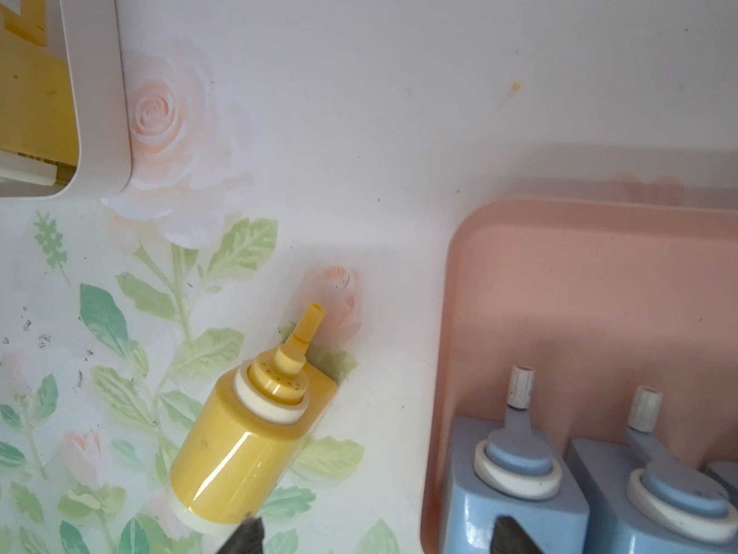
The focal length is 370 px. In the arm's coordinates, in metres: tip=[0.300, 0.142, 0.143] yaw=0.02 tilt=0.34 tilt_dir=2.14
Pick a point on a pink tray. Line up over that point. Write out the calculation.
Pink tray: at (659, 273)
Spot straight below the gripper: (419, 371)
Offset right in the picture ≈ 0.122 m
Offset up in the picture ≈ 0.057 m
Picture right, in the arm's axes = (cos(yaw), sin(yaw)) = (cos(0.02), sin(0.02)) = (1.000, 0.020)
Picture up, in the arm's axes = (-sin(yaw), cos(yaw)) = (-0.020, 1.000)
Move = offset right · picture right + offset up · picture up = 0.122 · (1.000, 0.020) + 0.057 · (-0.020, 1.000) = (0.121, 0.059) m
Goal = tip + move = (0.300, 0.142) + (0.121, 0.059) = (0.421, 0.201) m
Distance to move = √(0.121² + 0.059²) = 0.135 m
Already lined up (within 0.02 m)? 0.135 ≥ 0.02, so no
